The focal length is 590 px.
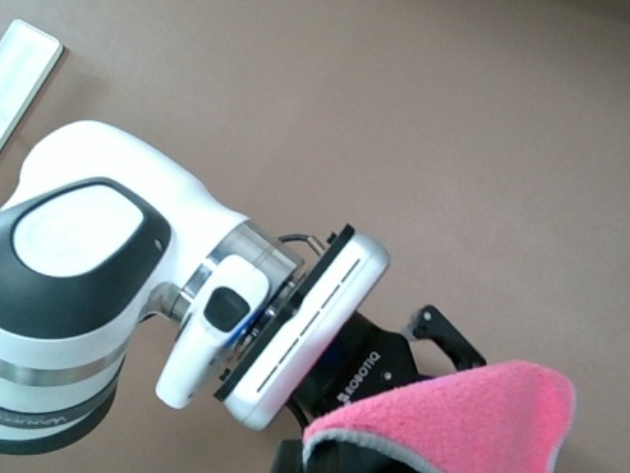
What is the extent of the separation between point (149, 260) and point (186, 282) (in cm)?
3.3

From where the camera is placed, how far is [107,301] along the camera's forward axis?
0.314 metres

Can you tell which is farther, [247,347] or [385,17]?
[385,17]

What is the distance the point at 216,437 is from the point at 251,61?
17.11 inches

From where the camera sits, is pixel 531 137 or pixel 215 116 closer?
pixel 531 137

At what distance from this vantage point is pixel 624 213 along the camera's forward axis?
0.522 meters

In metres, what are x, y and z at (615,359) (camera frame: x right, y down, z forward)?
(0.262, 0.107, 0.492)

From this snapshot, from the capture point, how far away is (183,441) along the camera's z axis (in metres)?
0.621

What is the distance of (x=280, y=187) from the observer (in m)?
0.661

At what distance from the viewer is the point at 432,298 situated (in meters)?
0.565

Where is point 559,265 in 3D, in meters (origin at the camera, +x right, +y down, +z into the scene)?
(0.226, 0.027, 0.531)

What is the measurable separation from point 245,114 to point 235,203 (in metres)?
0.109

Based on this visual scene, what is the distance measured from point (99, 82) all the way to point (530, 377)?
2.428 feet

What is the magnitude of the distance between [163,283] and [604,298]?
1.254 feet

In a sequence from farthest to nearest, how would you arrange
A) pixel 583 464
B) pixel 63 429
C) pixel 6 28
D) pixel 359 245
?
pixel 6 28, pixel 583 464, pixel 63 429, pixel 359 245

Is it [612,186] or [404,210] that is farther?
[404,210]

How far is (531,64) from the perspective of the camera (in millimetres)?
593

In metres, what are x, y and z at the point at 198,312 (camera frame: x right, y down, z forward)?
(-0.069, 0.046, 0.356)

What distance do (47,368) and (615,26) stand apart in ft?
1.902

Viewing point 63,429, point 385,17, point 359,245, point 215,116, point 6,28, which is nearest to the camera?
point 359,245

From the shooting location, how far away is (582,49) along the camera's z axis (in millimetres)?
579

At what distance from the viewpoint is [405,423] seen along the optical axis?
0.162 metres

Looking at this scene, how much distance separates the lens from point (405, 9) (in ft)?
2.181
